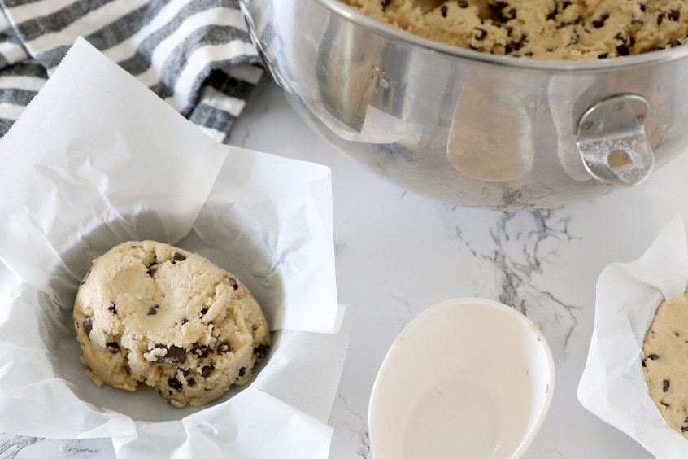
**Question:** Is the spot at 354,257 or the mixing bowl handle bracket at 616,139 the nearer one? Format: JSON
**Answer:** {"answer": "mixing bowl handle bracket at 616,139"}

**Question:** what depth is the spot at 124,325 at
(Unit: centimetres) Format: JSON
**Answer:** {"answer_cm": 52.3}

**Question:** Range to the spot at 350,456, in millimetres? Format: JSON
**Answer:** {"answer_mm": 535}

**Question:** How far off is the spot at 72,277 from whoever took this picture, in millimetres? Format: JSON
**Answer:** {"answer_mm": 552}

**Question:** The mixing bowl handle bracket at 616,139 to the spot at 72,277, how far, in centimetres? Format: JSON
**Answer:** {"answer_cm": 22.9}

